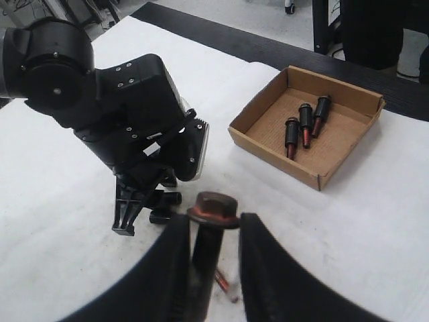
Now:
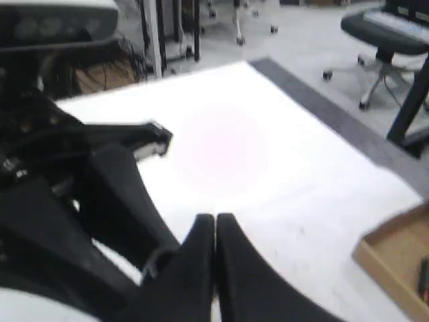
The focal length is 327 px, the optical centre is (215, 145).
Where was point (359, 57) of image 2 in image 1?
out of view
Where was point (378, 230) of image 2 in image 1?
[248, 114]
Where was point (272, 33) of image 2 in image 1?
out of view
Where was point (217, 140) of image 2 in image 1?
hidden
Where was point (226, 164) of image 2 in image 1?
hidden
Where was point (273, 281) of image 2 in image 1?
on the gripper
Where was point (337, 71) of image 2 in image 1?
out of view
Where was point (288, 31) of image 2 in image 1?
out of view
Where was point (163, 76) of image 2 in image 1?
hidden
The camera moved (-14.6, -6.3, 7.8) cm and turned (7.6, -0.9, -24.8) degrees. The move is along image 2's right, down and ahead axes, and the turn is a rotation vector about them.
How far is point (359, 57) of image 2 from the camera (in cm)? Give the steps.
In image 1: out of view, so can't triangulate
Depth by eye ≈ 218.3 cm
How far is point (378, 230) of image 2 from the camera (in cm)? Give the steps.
In image 1: (248, 114)
Lens distortion: small
With the camera's turn undone = (248, 114) rotated by (-7.6, 0.9, 24.8) degrees = (254, 174)
Parallax in x = 254 - 378 = -124 px
Pixels from centre = 254 - 215 = 39 px
Depth = (focal length * move right - pixels from centre * move ahead) / parallax = (327 * (-14.6) - 39 * 7.8) / (-124) = (-4774.2 - 304.2) / (-124) = -5078.4 / (-124) = 41.0 cm
